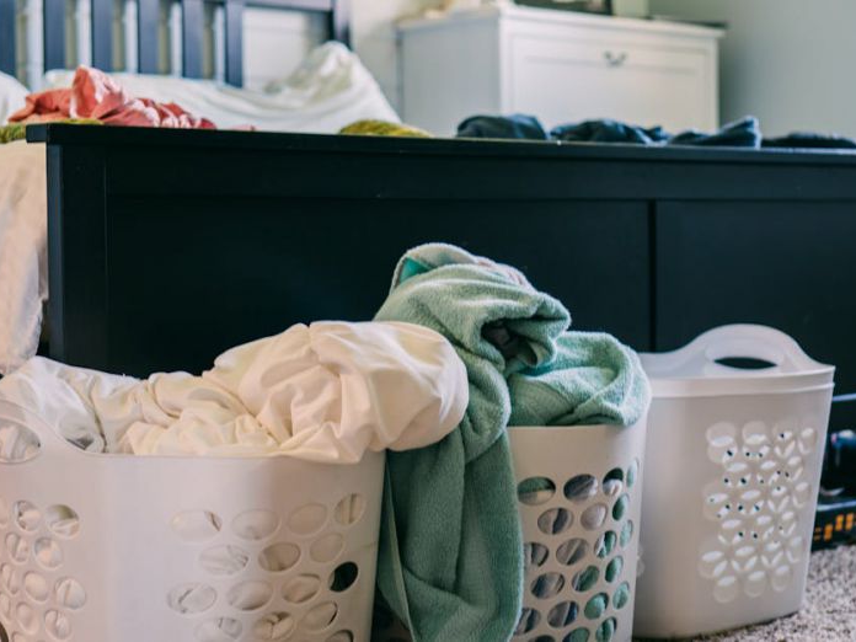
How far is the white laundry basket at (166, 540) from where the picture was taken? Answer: Looking through the camera, the white laundry basket at (166, 540) is about 2.41 m away.
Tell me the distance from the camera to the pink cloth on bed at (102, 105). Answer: The z-distance from the camera to the pink cloth on bed at (102, 105) is 3.33 m.
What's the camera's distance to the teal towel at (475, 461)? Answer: The camera sees the teal towel at (475, 461) at a depth of 2.55 m.
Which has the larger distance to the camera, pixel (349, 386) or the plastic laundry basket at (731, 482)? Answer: Between pixel (349, 386) and the plastic laundry basket at (731, 482), the more distant from the lens is the plastic laundry basket at (731, 482).
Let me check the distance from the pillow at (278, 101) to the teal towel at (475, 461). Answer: The distance of the pillow at (278, 101) from the teal towel at (475, 461) is about 2.30 m.
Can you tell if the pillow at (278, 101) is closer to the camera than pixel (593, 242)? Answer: No
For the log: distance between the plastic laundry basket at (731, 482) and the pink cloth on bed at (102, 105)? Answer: As the crow flies, the plastic laundry basket at (731, 482) to the pink cloth on bed at (102, 105) is 1.13 m.
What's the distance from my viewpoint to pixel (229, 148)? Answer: The distance between the lens and pixel (229, 148) is 2.80 m.
